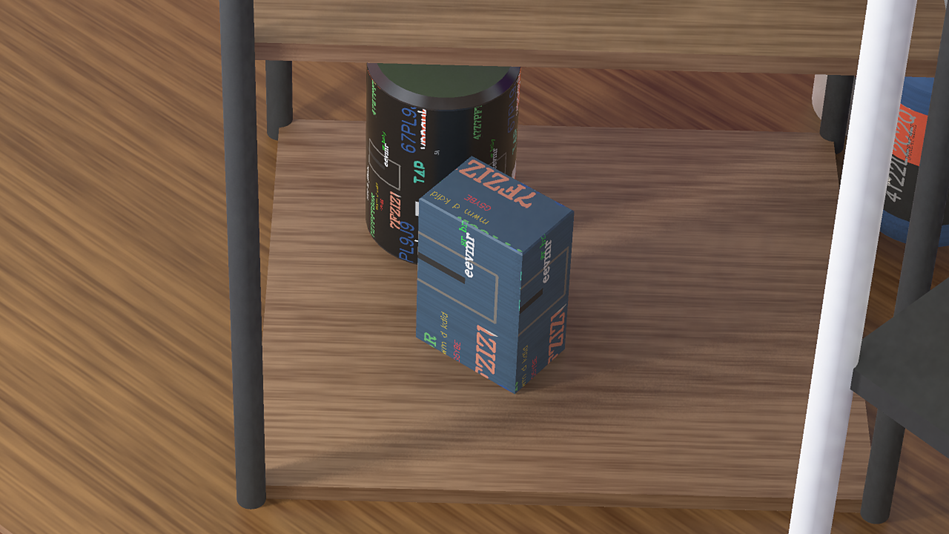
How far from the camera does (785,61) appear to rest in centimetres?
124.0

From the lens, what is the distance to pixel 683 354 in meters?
1.485

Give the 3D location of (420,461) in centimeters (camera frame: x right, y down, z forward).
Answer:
(-2.5, 9.0, 142.8)

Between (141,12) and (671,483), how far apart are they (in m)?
0.443

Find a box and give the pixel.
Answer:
(493, 274)

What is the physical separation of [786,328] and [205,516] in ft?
0.988

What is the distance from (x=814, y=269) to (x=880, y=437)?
6.55 inches

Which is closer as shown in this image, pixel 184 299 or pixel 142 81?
pixel 184 299

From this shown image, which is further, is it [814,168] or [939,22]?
[814,168]

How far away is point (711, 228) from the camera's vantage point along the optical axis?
1551 mm

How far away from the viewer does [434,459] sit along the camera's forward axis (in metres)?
1.429

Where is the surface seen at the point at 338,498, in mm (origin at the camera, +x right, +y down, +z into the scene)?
(-63, 107, 1420)

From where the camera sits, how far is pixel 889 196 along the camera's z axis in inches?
60.92

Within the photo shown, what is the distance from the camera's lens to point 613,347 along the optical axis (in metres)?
1.487

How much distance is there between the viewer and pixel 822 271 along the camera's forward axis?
5.019ft

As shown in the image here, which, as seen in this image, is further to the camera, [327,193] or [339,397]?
[327,193]

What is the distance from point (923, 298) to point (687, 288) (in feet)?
1.299

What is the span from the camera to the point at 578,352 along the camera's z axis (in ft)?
4.866
